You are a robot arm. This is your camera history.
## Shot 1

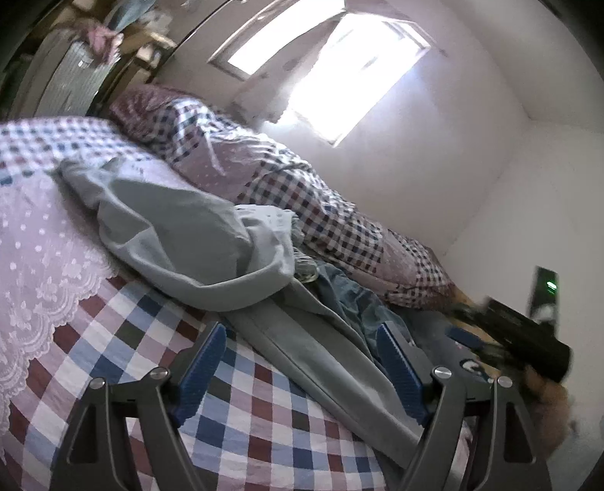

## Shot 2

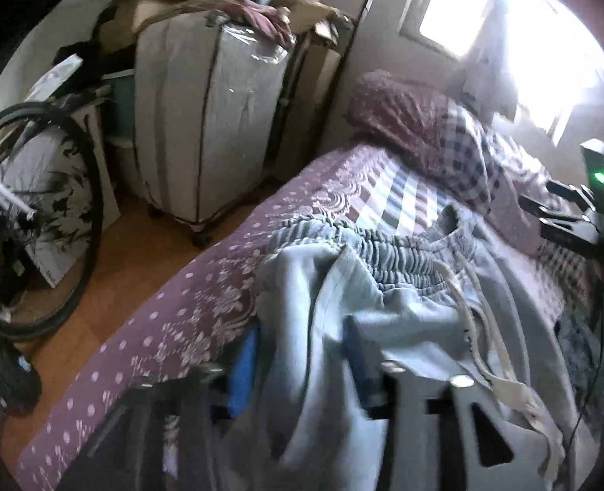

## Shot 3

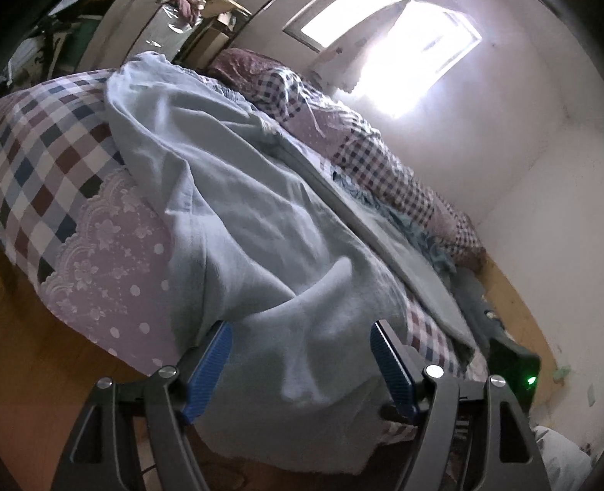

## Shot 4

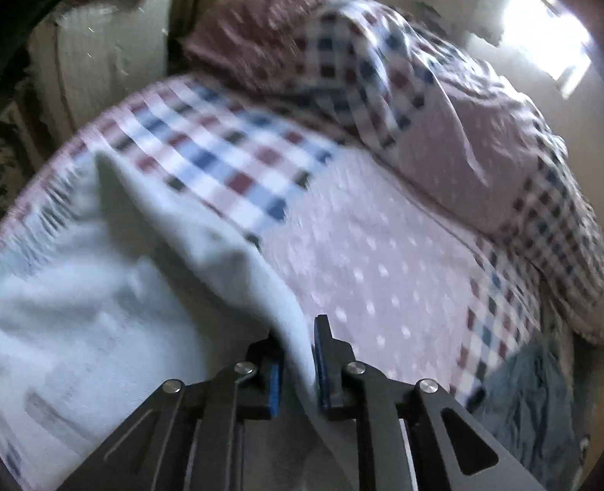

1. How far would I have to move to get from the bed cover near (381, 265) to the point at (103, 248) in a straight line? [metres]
0.24 meters.
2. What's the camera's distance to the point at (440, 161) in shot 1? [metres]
1.37 meters.
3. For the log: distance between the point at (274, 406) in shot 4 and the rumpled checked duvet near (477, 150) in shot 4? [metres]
0.39 meters.
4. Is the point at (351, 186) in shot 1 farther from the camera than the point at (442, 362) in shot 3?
Yes.
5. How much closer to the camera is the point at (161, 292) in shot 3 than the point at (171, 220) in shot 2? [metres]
0.67 meters.
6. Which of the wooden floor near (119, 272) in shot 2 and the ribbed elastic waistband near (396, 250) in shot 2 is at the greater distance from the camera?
The wooden floor.
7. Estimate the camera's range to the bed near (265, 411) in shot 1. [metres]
0.20 meters.
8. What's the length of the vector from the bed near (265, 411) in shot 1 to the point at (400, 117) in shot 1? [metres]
1.61 meters.
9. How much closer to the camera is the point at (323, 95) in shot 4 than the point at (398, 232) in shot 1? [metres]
1.20 meters.
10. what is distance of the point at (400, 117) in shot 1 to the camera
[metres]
1.26 meters.
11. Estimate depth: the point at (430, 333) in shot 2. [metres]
0.15 meters.
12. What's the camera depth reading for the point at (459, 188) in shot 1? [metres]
1.45 meters.
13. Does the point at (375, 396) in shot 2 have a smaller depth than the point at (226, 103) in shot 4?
Yes.
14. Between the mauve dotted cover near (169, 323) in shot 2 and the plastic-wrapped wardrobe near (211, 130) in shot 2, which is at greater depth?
The plastic-wrapped wardrobe.
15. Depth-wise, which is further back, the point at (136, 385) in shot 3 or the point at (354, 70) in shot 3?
The point at (354, 70) in shot 3.
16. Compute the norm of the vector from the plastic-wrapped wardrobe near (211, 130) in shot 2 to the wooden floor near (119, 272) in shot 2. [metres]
0.56 meters.
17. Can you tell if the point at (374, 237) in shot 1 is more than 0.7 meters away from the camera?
Yes.
